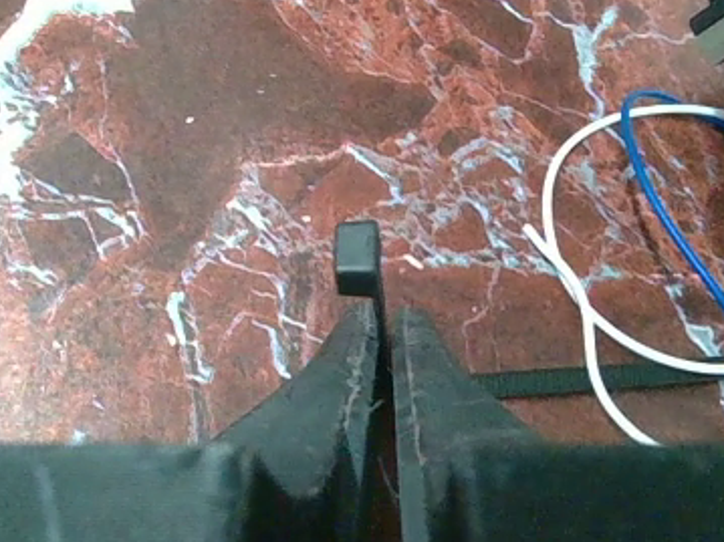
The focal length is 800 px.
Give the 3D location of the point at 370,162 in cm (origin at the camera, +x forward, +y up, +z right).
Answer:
(17.0, 2.4, 0.2)

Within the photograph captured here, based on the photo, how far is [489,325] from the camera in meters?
0.161

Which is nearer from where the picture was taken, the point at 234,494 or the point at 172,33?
the point at 234,494

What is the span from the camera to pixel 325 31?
0.181 m

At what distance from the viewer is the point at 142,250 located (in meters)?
0.154

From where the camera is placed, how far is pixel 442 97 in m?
0.180

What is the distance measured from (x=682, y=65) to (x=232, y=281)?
5.05 inches

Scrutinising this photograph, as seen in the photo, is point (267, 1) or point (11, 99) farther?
point (267, 1)

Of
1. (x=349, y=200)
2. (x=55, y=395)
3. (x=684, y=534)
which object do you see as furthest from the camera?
(x=349, y=200)

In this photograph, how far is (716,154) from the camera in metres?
0.189

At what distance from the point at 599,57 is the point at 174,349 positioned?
0.125m

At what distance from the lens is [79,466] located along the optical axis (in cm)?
3.4

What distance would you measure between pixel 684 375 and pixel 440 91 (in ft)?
0.269

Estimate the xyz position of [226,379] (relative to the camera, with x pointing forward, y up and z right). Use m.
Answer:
(0.148, -0.020, -0.025)

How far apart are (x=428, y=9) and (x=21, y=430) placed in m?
0.128

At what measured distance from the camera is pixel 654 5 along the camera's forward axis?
204 mm

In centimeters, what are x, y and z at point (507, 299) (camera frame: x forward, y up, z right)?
(16.4, -0.6, 3.0)

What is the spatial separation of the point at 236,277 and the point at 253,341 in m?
0.013

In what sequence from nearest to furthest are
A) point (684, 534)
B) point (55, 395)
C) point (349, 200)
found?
point (684, 534) < point (55, 395) < point (349, 200)

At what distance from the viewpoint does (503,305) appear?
16.4 centimetres

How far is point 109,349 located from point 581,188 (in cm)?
10.6

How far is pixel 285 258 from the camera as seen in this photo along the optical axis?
0.158 meters
